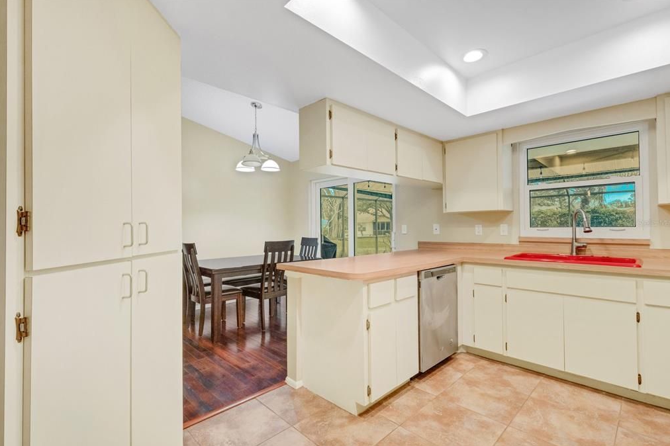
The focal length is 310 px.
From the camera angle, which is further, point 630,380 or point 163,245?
point 630,380

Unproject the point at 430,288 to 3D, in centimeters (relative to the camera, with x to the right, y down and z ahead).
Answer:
(72, 50, 235)

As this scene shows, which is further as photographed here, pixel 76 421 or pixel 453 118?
pixel 453 118

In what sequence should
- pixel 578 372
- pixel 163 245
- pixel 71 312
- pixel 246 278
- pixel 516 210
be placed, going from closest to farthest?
pixel 71 312
pixel 163 245
pixel 578 372
pixel 516 210
pixel 246 278

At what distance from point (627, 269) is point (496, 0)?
6.02 ft

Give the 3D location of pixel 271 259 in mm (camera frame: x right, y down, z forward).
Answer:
(-741, 419, 3627)

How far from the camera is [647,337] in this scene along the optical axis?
6.40ft

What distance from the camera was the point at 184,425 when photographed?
5.85ft

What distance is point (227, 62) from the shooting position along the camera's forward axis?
172cm

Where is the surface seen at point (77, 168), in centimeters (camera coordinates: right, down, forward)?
(-83, -18, 101)

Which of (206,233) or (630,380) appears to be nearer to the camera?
(630,380)

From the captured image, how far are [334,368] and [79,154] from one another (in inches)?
68.3

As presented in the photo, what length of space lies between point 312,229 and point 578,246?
12.2 ft

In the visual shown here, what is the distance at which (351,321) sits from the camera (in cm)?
190

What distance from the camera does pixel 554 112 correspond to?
250 cm

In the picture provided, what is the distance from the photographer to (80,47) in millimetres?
1020

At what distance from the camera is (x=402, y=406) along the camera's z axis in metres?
1.97

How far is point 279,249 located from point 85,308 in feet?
8.50

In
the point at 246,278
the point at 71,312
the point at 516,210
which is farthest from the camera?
the point at 246,278

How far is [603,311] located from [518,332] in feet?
1.91

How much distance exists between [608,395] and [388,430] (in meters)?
1.58

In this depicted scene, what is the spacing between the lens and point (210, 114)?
4309 mm

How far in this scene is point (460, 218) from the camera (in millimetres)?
3349
